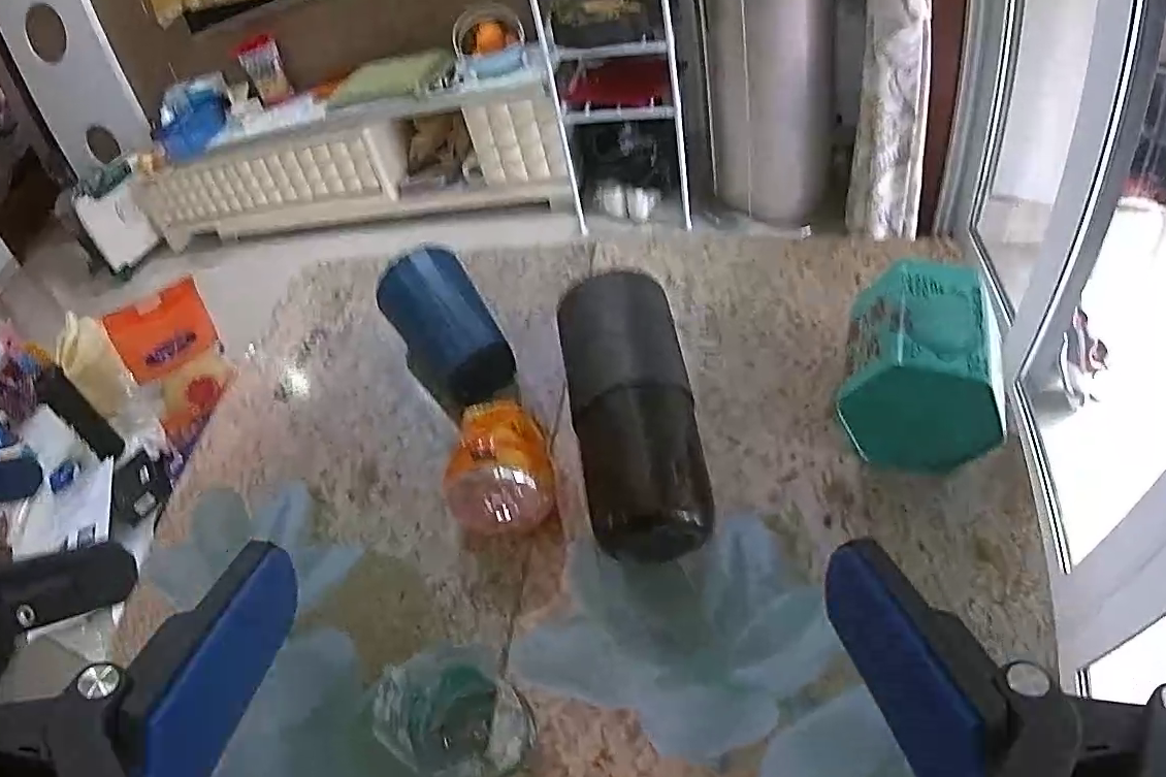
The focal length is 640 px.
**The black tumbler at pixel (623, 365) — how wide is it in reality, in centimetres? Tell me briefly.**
roughly 6.9 centimetres

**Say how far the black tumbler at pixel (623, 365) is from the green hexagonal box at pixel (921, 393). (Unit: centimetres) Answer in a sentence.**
I get 17.0 centimetres.

